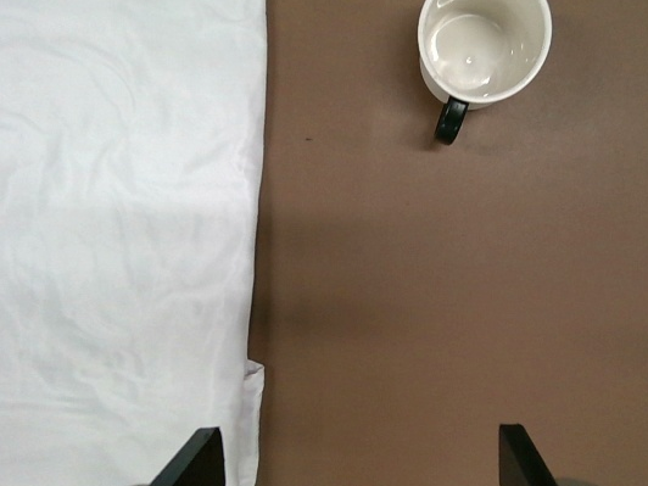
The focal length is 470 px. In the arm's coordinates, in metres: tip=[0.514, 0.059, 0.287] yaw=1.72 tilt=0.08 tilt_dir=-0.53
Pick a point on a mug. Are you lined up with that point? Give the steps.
Mug: pixel (485, 17)
Going straight down, the gripper lands at: (393, 271)
Gap right in the picture ≈ 0.082 m
Gap up in the picture ≈ 0.223 m
Picture right, in the arm's axes = (cos(yaw), sin(yaw)) = (cos(1.72), sin(1.72)) = (-0.149, 0.989)
Picture up, in the arm's axes = (-sin(yaw), cos(yaw)) = (-0.989, -0.149)
Move = gap right * picture right + gap up * picture up = 0.082 * (-0.149, 0.989) + 0.223 * (-0.989, -0.149) = (-0.233, 0.048) m
New position = tip + move = (0.514, 0.059) + (-0.233, 0.048) = (0.281, 0.107) m
Length of the move = sqrt((-0.233)^2 + 0.048^2) = 0.238 m
Lined up (within 0.02 m)? 0.238 >= 0.02, so no
